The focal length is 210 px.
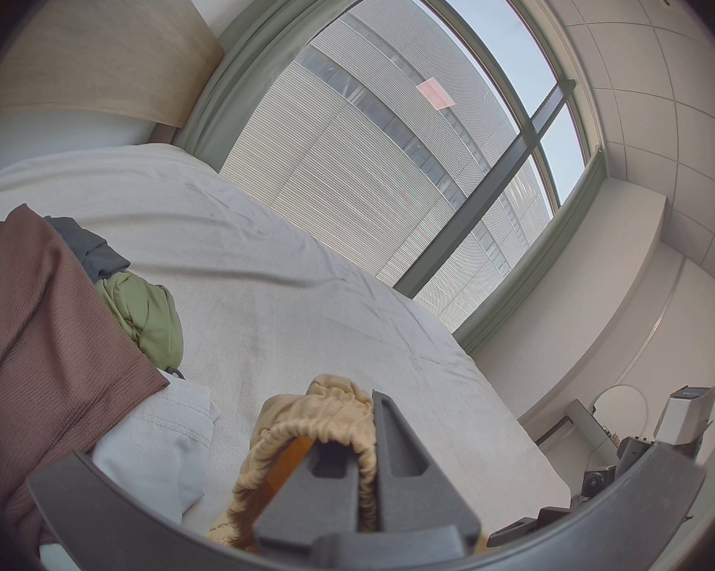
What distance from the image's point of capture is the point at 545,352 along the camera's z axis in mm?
1406

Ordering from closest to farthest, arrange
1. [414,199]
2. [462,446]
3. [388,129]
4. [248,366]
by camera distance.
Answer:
1. [248,366]
2. [462,446]
3. [388,129]
4. [414,199]

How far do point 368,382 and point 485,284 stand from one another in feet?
5.599

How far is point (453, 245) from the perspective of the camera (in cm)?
134.6

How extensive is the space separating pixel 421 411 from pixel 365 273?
806mm

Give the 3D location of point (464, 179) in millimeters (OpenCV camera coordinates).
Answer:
(738, -734, 1277)

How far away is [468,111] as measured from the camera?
102.7 cm

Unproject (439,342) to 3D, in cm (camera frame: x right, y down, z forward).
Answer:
(41.0, 28.3, 99.6)

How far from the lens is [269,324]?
0.336m

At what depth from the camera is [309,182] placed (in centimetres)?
102.8

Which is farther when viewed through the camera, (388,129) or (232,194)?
(388,129)

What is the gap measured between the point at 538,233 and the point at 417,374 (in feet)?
6.657

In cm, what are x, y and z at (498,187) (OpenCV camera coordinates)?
(96.1, -67.3, 120.2)

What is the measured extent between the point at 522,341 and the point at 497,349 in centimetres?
24.9

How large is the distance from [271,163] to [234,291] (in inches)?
34.30

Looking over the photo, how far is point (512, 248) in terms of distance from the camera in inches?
62.42

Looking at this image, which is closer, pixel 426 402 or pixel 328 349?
pixel 328 349

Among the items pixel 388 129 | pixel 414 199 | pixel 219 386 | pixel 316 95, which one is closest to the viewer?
pixel 219 386

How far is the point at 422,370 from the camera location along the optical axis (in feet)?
1.939

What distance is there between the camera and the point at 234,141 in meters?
0.754

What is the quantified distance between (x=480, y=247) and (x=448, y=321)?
68.9 centimetres

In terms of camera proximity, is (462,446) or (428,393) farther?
(428,393)

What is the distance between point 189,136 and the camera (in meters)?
0.653
